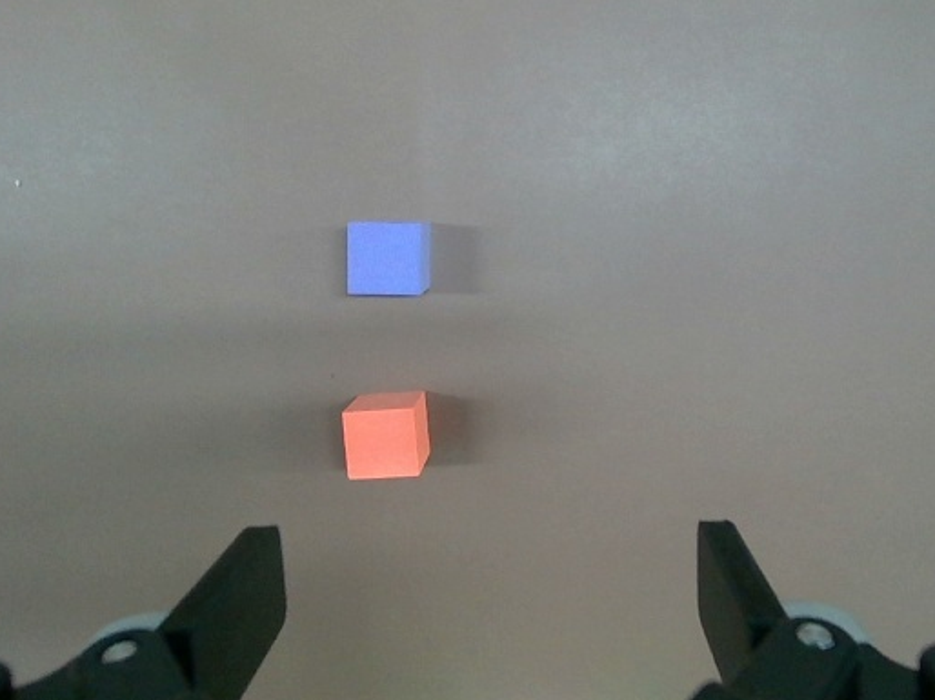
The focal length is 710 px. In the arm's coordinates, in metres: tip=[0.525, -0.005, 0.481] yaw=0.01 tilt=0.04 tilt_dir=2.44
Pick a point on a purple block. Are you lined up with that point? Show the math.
Purple block: at (390, 257)
Where the gripper would land: (537, 296)
Gap right in the image ≈ -0.121 m
Gap up in the image ≈ 0.041 m
Image right, in the arm's axes = (cos(yaw), sin(yaw)) = (cos(0.01), sin(0.01)) = (1.000, 0.010)
Image up, in the arm's axes = (-sin(yaw), cos(yaw)) = (-0.010, 1.000)
Move = gap right × image right + gap up × image up = -0.121 × (1.000, 0.010) + 0.041 × (-0.010, 1.000) = (-0.121, 0.040) m
Target = tip + move = (0.525, -0.005) + (-0.121, 0.040) = (0.404, 0.035) m
Length of the move = √((-0.121)² + 0.040²) = 0.127 m
Lined up (within 0.02 m)? 0.127 ≥ 0.02, so no
